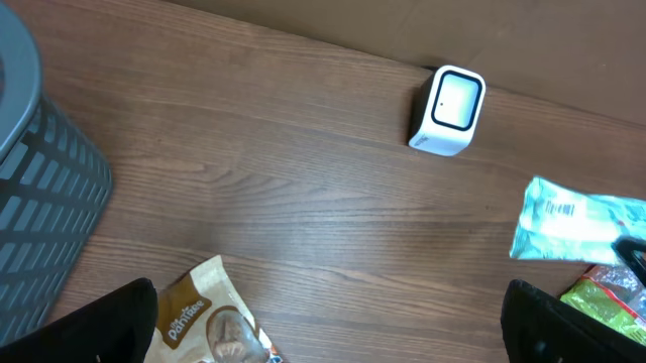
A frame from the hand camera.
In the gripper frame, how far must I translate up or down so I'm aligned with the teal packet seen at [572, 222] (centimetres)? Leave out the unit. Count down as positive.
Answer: 10.1
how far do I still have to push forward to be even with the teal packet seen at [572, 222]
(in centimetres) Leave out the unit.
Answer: 19.7
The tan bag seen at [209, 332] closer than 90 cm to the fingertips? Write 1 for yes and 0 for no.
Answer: 1
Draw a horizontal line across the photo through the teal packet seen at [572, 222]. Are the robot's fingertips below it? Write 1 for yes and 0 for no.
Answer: 1
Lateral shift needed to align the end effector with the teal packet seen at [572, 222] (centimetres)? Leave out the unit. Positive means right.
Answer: 24.1
